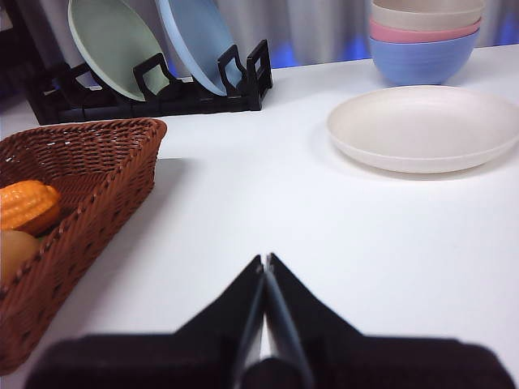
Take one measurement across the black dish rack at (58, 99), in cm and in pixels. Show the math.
Physical span ≈ 41.8 cm
Edges: (28, 101), (271, 73)
Apparent span = √((271 − 28)² + (101 − 73)²) = 245 px
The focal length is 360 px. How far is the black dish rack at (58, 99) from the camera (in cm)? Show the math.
Depth = focal length × physical span / apparent span = 360 × 41.8 / 245 = 61.4 cm
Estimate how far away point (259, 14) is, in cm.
71.2
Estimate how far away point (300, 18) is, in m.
0.71
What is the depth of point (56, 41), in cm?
80.0
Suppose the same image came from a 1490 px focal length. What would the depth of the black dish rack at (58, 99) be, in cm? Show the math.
Depth = focal length × physical span / apparent span = 1490 × 41.8 / 245 = 254.2 cm
